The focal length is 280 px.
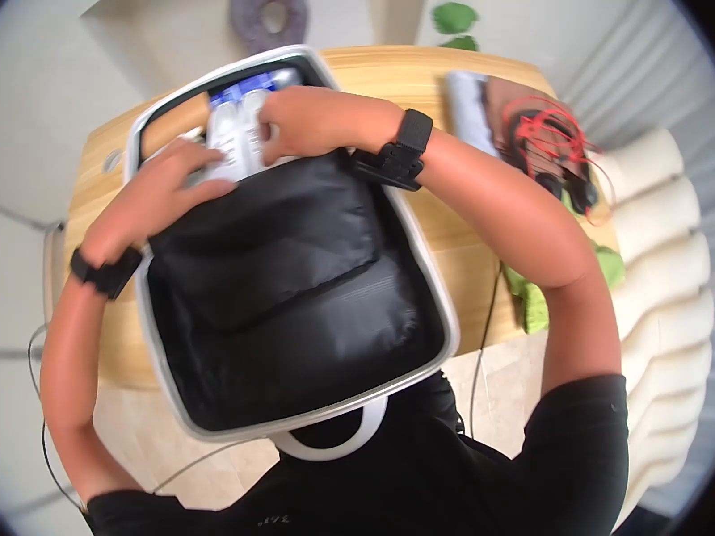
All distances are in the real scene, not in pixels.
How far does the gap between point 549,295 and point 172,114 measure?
0.54 meters

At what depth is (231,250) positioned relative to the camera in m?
0.30

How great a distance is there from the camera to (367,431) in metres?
0.28

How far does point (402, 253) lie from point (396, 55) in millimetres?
417

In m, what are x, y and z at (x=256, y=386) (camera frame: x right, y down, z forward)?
(-0.130, 0.157, 0.320)

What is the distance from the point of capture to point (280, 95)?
0.679 feet

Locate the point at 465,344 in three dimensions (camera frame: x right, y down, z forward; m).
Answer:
(0.145, 0.103, 0.339)

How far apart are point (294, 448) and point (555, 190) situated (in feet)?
1.52

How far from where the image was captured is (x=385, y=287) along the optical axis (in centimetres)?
33.6

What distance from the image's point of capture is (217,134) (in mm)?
319

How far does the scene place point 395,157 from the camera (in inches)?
7.71

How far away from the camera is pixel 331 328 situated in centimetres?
33.6

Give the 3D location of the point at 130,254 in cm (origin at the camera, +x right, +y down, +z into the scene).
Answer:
(-23.6, -1.2, 21.6)

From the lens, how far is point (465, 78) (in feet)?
1.23

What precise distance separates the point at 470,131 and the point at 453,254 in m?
0.20

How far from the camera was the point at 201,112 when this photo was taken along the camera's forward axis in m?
0.31
